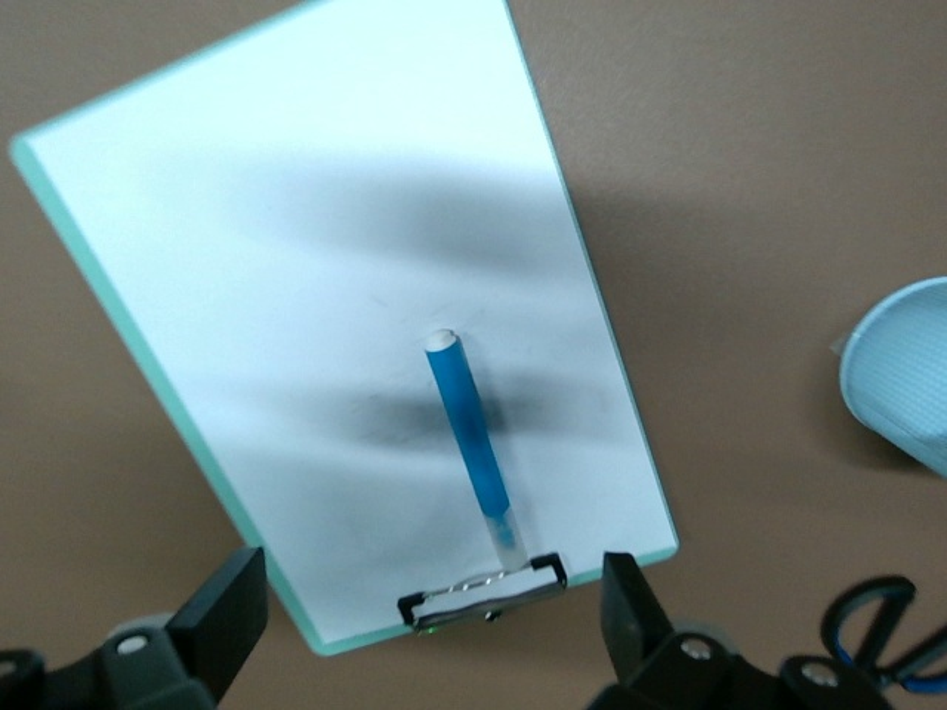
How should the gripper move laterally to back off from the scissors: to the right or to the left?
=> left
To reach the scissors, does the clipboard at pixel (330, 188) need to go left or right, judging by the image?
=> right
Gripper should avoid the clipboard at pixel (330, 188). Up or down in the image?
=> down
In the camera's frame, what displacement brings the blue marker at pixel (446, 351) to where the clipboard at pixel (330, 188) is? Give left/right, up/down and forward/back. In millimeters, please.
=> left: 51, then up: 72, then back: 10
